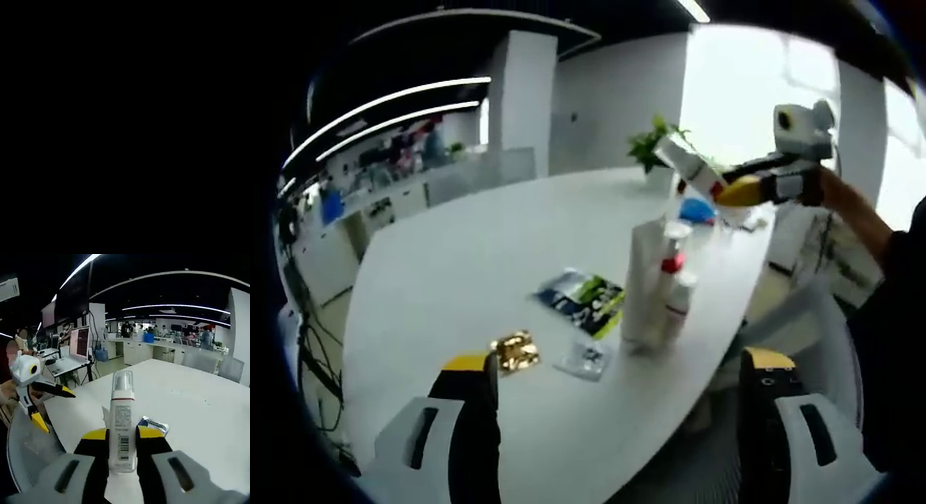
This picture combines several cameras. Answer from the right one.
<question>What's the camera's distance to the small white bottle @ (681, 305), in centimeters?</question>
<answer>Its depth is about 24 centimeters.</answer>
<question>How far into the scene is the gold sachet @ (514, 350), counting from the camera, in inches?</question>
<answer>Roughly 11 inches.</answer>
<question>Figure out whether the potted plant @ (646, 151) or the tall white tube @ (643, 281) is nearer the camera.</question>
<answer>The tall white tube is closer to the camera.</answer>
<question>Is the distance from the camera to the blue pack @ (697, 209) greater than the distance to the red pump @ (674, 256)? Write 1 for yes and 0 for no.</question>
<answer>1</answer>
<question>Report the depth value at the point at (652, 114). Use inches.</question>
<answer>84 inches from the camera.</answer>
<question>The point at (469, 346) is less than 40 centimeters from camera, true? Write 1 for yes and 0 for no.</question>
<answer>1</answer>
